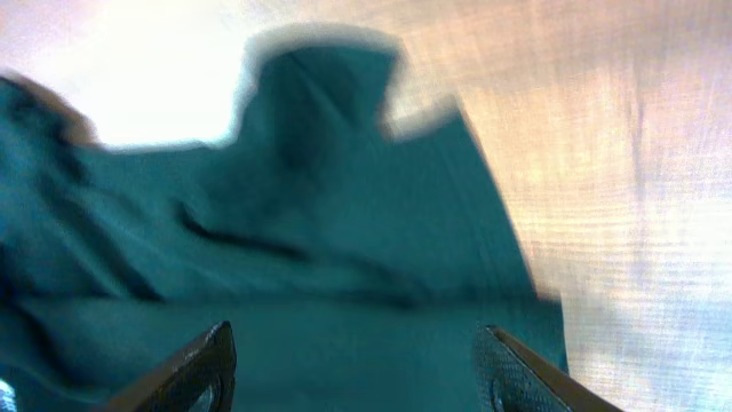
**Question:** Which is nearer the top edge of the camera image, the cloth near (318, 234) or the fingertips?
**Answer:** the cloth near (318, 234)

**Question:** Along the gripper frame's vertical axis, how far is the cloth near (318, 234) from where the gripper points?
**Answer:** 3.1 centimeters down

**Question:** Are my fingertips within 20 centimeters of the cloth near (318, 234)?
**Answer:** yes

